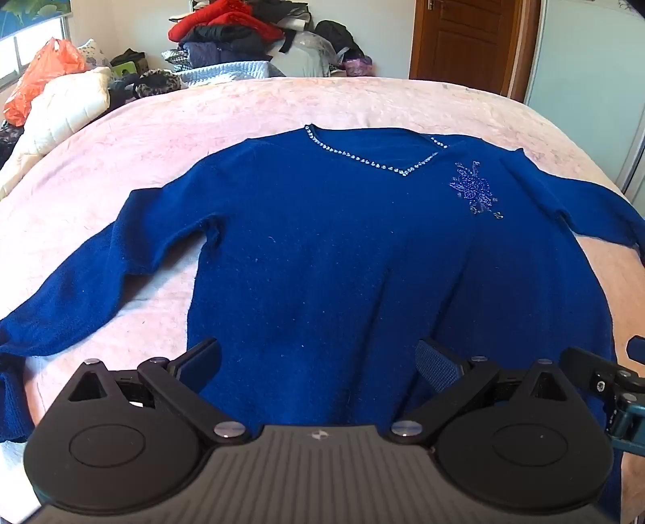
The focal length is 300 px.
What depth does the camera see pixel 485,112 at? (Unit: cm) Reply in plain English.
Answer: I'd estimate 53 cm.
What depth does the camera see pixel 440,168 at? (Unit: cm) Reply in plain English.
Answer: I'd estimate 35 cm.
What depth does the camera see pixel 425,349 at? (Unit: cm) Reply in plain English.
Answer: I'd estimate 12 cm.
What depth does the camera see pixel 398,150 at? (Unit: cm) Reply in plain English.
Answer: I'd estimate 38 cm.
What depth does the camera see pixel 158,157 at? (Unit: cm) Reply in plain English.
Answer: I'd estimate 38 cm.
